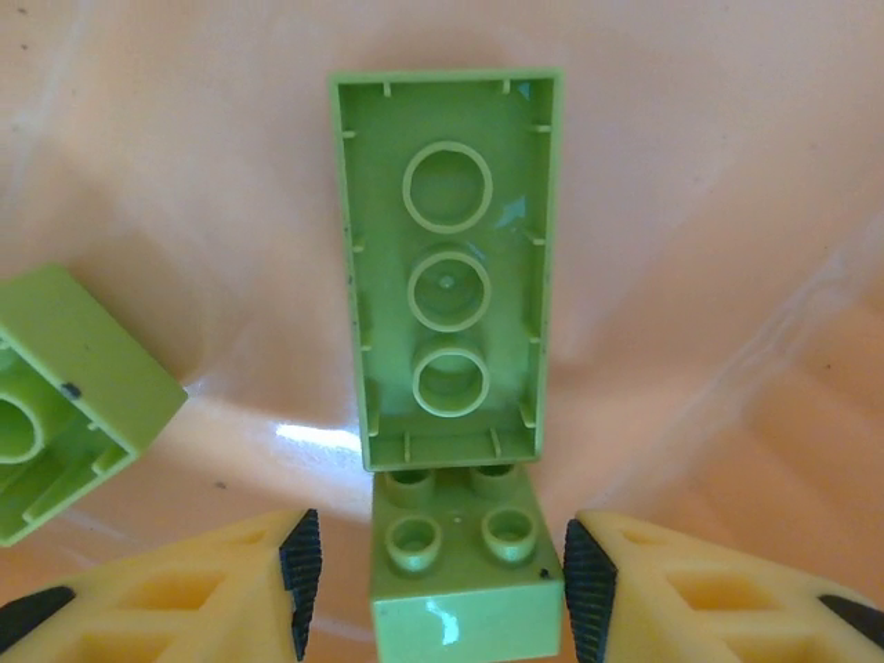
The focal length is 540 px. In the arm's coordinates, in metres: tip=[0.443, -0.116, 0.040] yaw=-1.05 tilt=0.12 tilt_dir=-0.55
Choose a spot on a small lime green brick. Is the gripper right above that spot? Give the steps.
Small lime green brick: at (463, 567)
Spot straight below the gripper: (442, 533)
Offset right in the picture ≈ 0.003 m
Offset up in the picture ≈ -0.001 m
Picture right, in the arm's axes = (cos(yaw), sin(yaw)) = (cos(-1.05), sin(-1.05)) = (0.498, -0.867)
Picture up, in the arm's axes = (-sin(yaw), cos(yaw)) = (0.867, 0.498)
Move = offset right · picture right + offset up · picture up = 0.003 · (0.498, -0.867) + (-0.001) · (0.867, 0.498) = (0.001, -0.003) m
New position = tip + move = (0.443, -0.116) + (0.001, -0.003) = (0.444, -0.119) m
Length of the move = √(0.001² + (-0.003)²) = 0.003 m
Lined up (within 0.02 m)? 0.003 < 0.02, so yes
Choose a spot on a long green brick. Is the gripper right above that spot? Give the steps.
Long green brick: at (449, 276)
Spot straight below the gripper: (442, 533)
Offset right in the picture ≈ 0.003 m
Offset up in the picture ≈ 0.043 m
Picture right, in the arm's axes = (cos(yaw), sin(yaw)) = (cos(-1.05), sin(-1.05)) = (0.498, -0.867)
Picture up, in the arm's axes = (-sin(yaw), cos(yaw)) = (0.867, 0.498)
Move = offset right · picture right + offset up · picture up = 0.003 · (0.498, -0.867) + 0.043 · (0.867, 0.498) = (0.039, 0.019) m
New position = tip + move = (0.443, -0.116) + (0.039, 0.019) = (0.482, -0.097) m
Length of the move = √(0.039² + 0.019²) = 0.043 m
Lined up (within 0.02 m)? 0.043 ≥ 0.02, so no
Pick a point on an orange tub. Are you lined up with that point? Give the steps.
Orange tub: at (718, 207)
Spot straight below the gripper: (442, 533)
Offset right in the picture ≈ 0.053 m
Offset up in the picture ≈ 0.050 m
Picture right, in the arm's axes = (cos(yaw), sin(yaw)) = (cos(-1.05), sin(-1.05)) = (0.498, -0.867)
Picture up, in the arm's axes = (-sin(yaw), cos(yaw)) = (0.867, 0.498)
Move = offset right · picture right + offset up · picture up = 0.053 · (0.498, -0.867) + 0.050 · (0.867, 0.498) = (0.070, -0.021) m
New position = tip + move = (0.443, -0.116) + (0.070, -0.021) = (0.513, -0.137) m
Length of the move = √(0.070² + (-0.021)²) = 0.073 m
Lined up (within 0.02 m)? 0.073 ≥ 0.02, so no
